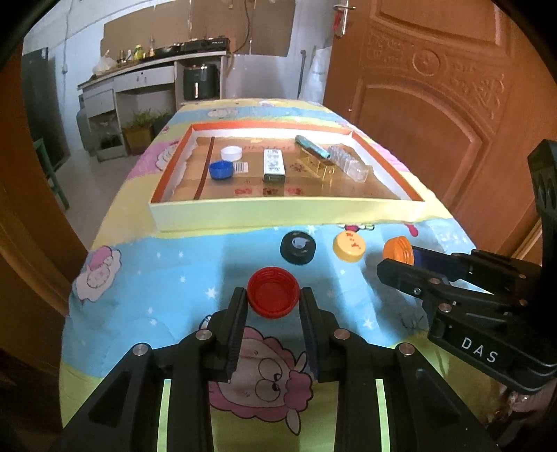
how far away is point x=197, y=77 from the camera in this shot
1.161 m
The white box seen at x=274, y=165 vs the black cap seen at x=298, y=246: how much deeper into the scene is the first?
0.079 m
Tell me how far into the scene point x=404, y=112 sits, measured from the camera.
0.487 m
